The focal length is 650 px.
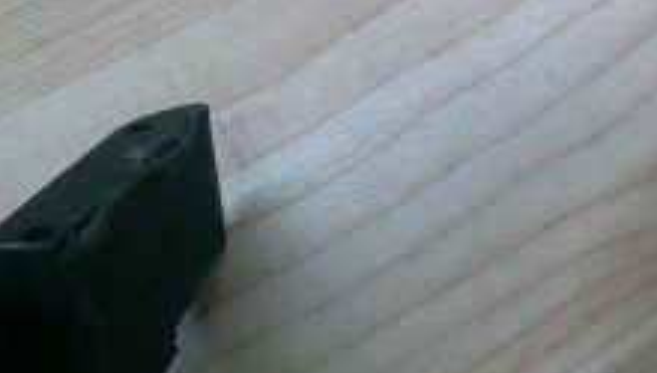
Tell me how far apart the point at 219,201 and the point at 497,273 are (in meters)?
0.043

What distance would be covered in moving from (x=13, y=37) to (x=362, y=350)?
0.275 ft

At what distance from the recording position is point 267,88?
11.4 cm

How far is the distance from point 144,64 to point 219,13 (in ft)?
0.052

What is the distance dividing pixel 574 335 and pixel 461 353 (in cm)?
1.7

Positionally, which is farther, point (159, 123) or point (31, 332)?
point (159, 123)

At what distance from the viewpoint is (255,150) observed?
109 mm

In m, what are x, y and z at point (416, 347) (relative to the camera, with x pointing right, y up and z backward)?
(0.013, -0.023, -0.094)

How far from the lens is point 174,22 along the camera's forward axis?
12.1 centimetres

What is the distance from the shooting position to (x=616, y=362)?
0.291ft

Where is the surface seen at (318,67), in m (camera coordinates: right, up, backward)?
(-0.001, 0.021, -0.114)

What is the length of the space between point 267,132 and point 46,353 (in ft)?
0.170

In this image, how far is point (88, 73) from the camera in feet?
0.391

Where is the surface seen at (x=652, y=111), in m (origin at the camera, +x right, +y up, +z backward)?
(0.055, 0.013, -0.102)

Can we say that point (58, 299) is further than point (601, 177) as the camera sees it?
No

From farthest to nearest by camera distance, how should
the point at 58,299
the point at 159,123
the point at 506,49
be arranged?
the point at 506,49, the point at 159,123, the point at 58,299

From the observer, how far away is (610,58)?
10.7 centimetres

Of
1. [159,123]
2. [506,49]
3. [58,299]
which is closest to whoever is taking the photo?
[58,299]

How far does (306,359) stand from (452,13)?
6.4 cm

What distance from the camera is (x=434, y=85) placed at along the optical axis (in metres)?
0.110

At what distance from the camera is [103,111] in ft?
0.380

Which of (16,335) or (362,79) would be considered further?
(362,79)

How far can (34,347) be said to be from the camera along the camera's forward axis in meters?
0.068
